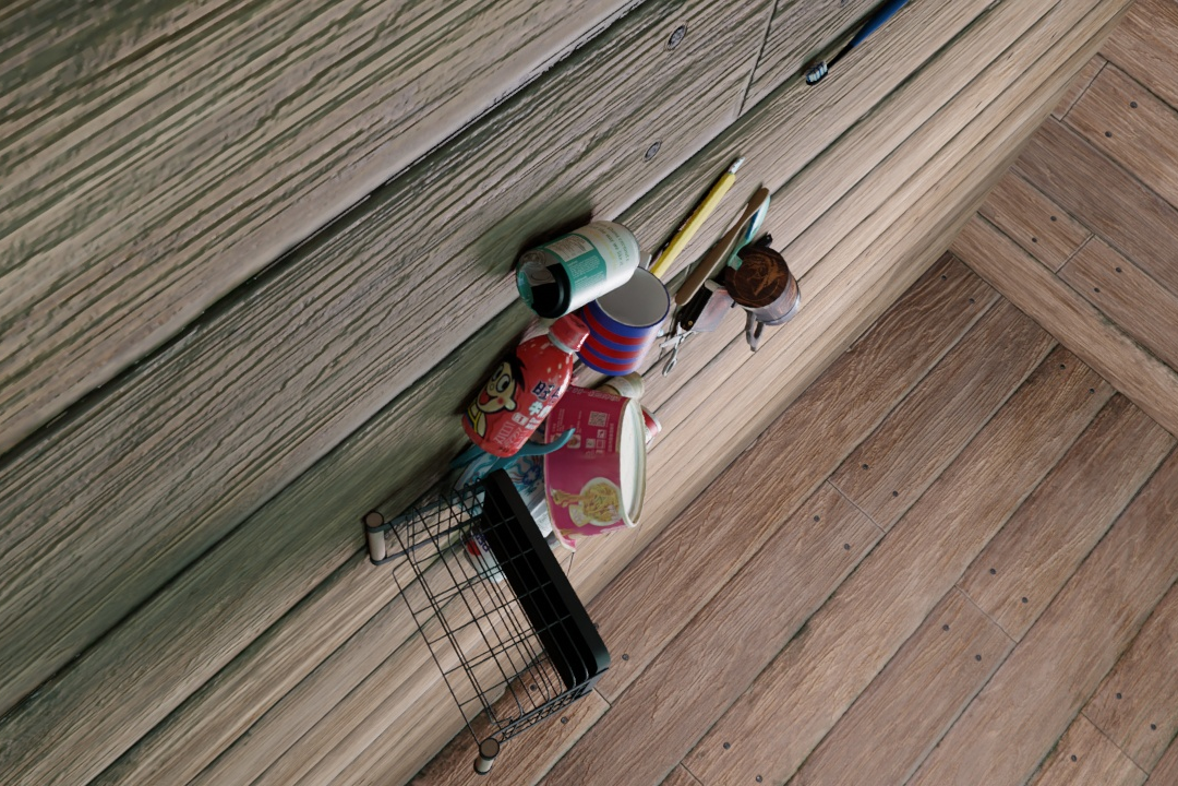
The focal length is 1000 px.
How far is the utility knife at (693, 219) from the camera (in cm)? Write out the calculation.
Opposite edges: (742, 156), (652, 274)
Actual size parallel to the image plane ≈ 14.7 cm
Apparent size = √((742 − 652)² + (274 − 156)²) = 148 px
Distance from the camera = focal length × actual size ÷ apparent size = 1000 × 14.7 ÷ 148 = 99.3 cm
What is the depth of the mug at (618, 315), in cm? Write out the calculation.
Opposite edges: (579, 360), (669, 295)
Actual size parallel to the image plane ≈ 10.4 cm
Apparent size = √((669 − 579)² + (360 − 295)²) = 111 px
Distance from the camera = focal length × actual size ÷ apparent size = 1000 × 10.4 ÷ 111 = 93.7 cm
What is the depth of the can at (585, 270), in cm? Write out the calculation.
Opposite edges: (520, 296), (638, 242)
Actual size parallel to the image plane ≈ 10.0 cm
Apparent size = √((638 − 520)² + (296 − 242)²) = 130 px
Distance from the camera = focal length × actual size ÷ apparent size = 1000 × 10.0 ÷ 130 = 76.9 cm
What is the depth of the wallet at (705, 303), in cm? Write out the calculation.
Opposite edges: (725, 288), (685, 331)
Actual size parallel to the image plane ≈ 7.5 cm
Apparent size = √((725 − 685)² + (331 − 288)²) = 59 px
Distance from the camera = focal length × actual size ÷ apparent size = 1000 × 7.5 ÷ 59 = 127.1 cm
